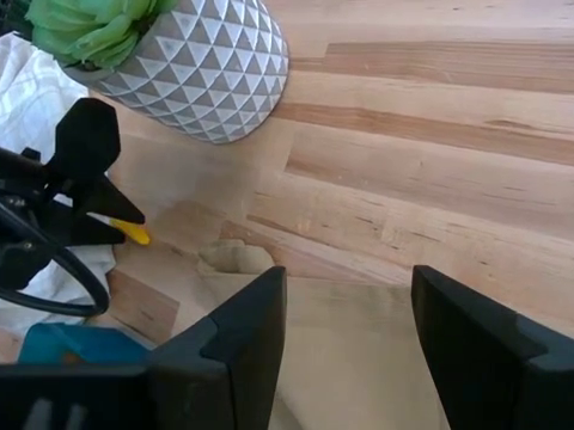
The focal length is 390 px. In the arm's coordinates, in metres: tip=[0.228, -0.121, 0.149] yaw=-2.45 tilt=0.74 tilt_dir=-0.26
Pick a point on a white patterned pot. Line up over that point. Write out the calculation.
White patterned pot: at (202, 75)
Going straight down, the gripper lands at: (452, 294)
Gap right in the picture ≈ -0.136 m
Gap up in the picture ≈ 0.143 m
Picture right, in the arm's axes = (cos(yaw), sin(yaw)) = (cos(-2.45), sin(-2.45)) = (-0.770, -0.638)
Picture up, in the arm's axes = (-sin(yaw), cos(yaw)) = (0.638, -0.770)
Move = gap right × picture right + gap up × picture up = -0.136 × (-0.770, -0.638) + 0.143 × (0.638, -0.770) = (0.196, -0.023) m
Target = tip + move = (0.228, -0.121) + (0.196, -0.023) = (0.424, -0.144) m
Distance to move = √(0.196² + (-0.023)²) = 0.197 m
Lined up before moving (within 0.02 m)? 0.197 ≥ 0.02, so no
